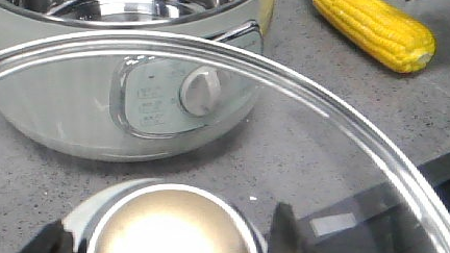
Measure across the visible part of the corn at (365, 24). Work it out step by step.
Real size ≈ 5.0 cm
Opposite edges: (354, 42), (381, 0)
Size in pixels = √((381 - 354)² + (42 - 0)²) = 50 px
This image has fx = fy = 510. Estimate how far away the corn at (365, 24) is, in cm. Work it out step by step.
Distance = focal length · real size / size in pixels = 510 · 5.0 / 50 = 51.0 cm
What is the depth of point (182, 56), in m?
0.22
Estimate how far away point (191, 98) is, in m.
0.35
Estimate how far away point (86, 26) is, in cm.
31.5
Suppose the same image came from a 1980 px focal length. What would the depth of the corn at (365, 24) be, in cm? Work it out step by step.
Distance = focal length · real size / size in pixels = 1980 · 5.0 / 50 = 198.0 cm
